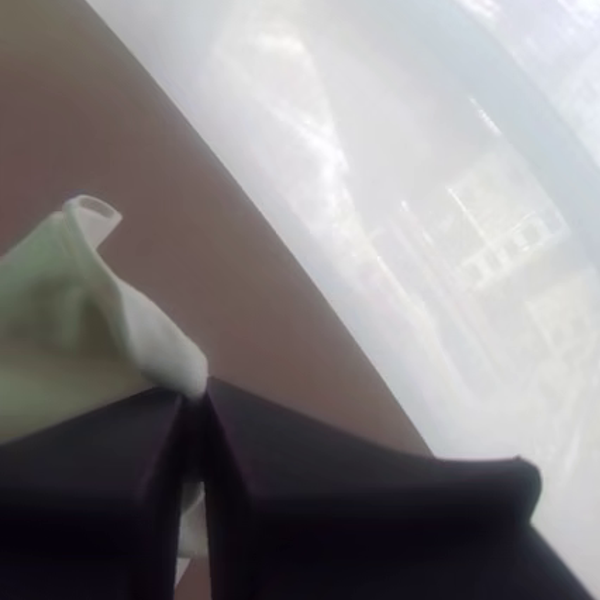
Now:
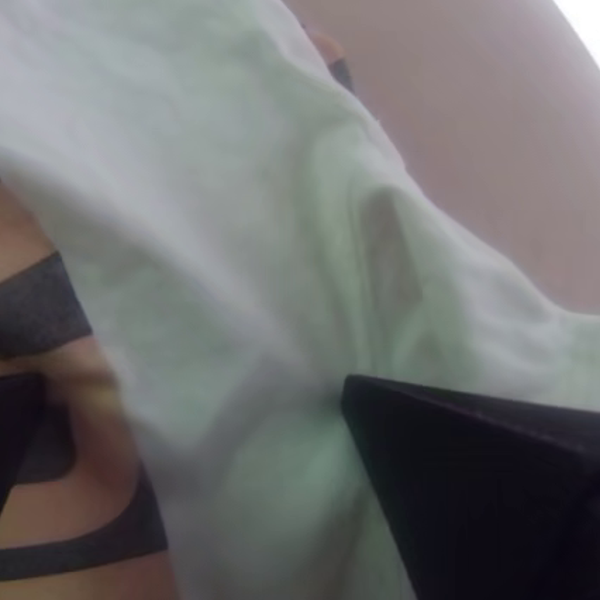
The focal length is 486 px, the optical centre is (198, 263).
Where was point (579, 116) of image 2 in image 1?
[189, 221]
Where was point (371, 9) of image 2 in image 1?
[28, 189]
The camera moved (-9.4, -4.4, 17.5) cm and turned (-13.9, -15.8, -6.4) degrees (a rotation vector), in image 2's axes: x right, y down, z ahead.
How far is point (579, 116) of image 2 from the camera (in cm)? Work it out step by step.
In image 1: (189, 221)
Lens distortion: too large to triangulate
Depth: about 18.9 cm
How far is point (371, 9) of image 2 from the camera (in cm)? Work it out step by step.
In image 1: (28, 189)
Lens distortion: too large to triangulate
Depth: about 17.8 cm
